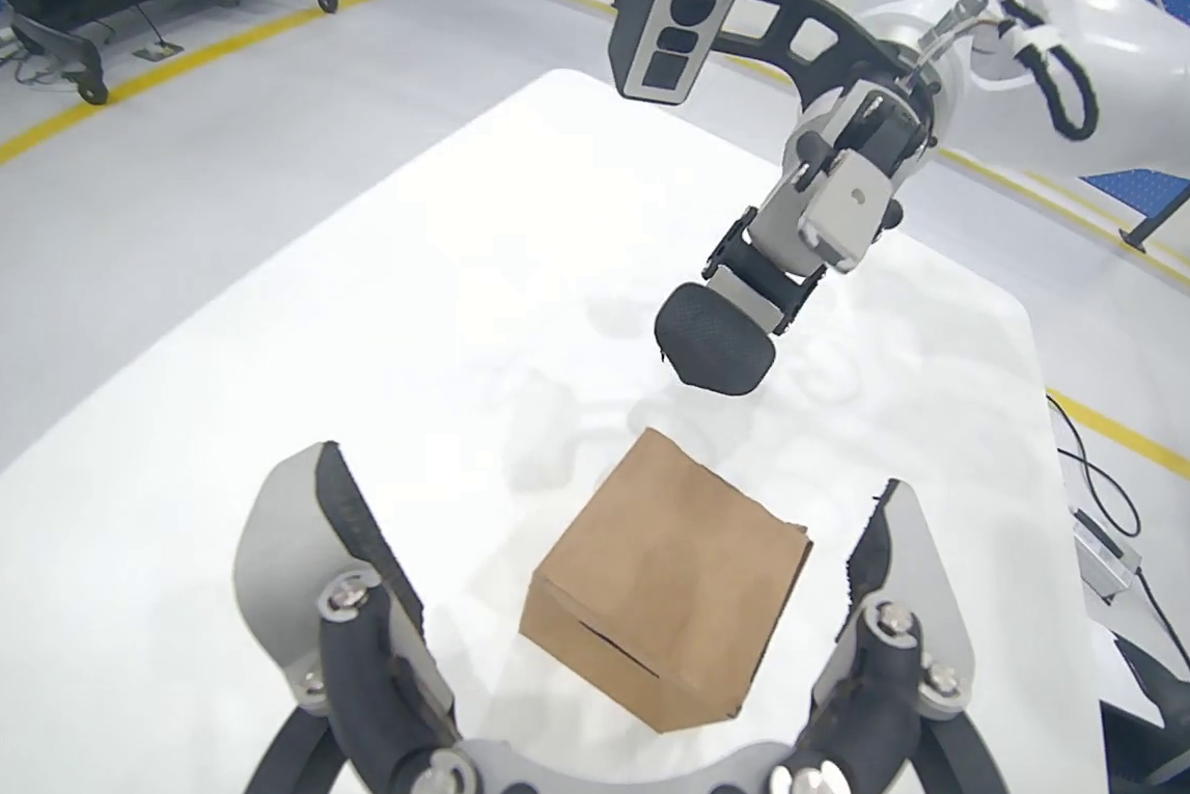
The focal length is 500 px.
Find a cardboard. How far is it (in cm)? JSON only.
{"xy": [661, 597], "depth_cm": 17.3}
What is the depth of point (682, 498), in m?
0.19
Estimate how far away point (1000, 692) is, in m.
0.28
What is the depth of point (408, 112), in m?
1.51
